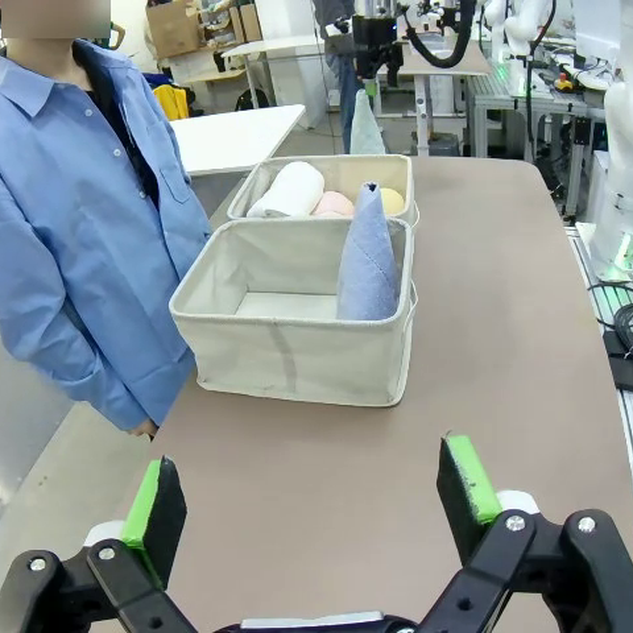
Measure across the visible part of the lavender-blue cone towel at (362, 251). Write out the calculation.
True size: about 6.4 cm
Opposite edges: (343, 251), (393, 251)
Apparent size = 393 - 343 = 50 px
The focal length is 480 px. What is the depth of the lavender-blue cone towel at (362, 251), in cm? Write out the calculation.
Depth = focal length * true size / apparent size = 480 * 6.4 / 50 = 61.4 cm
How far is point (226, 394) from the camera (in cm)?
63.5
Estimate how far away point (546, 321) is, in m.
0.618
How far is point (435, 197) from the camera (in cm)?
92.8
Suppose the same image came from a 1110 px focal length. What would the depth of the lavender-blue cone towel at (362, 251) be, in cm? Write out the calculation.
Depth = focal length * true size / apparent size = 1110 * 6.4 / 50 = 142.1 cm
